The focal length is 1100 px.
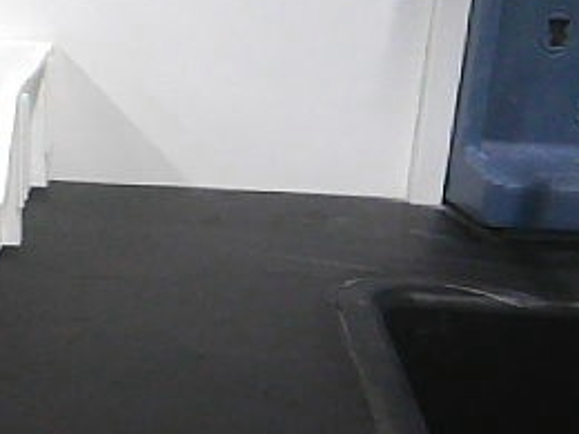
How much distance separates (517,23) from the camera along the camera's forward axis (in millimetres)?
855

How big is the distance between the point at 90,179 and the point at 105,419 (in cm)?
39.7

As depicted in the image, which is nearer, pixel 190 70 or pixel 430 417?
pixel 430 417

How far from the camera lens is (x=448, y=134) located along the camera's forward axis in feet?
2.928

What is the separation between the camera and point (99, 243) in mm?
759

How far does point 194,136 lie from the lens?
89.2 cm

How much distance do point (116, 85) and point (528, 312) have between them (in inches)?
14.33

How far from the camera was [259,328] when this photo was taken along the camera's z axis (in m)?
0.648

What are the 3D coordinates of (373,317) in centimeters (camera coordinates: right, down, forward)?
(5.0, 6.1, 67.5)

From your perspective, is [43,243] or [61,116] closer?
[43,243]

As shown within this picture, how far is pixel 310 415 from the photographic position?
0.555 metres

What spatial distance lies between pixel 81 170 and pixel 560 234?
370 millimetres

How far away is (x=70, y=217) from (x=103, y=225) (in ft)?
0.095

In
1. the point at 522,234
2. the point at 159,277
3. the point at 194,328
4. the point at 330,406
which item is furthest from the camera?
the point at 522,234

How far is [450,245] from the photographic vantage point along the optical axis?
2.663 feet

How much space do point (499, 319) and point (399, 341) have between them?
0.208 ft

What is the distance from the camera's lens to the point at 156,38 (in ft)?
2.836

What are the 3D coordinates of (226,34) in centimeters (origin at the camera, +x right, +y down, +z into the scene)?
(-5.0, -14.2, 86.8)

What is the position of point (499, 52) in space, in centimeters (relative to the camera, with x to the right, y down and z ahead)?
(15.5, -12.2, 86.1)

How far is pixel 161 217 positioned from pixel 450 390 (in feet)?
0.806

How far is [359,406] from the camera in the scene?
1.865 feet

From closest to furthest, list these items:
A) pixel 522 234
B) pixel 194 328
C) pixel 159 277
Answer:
pixel 194 328 → pixel 159 277 → pixel 522 234
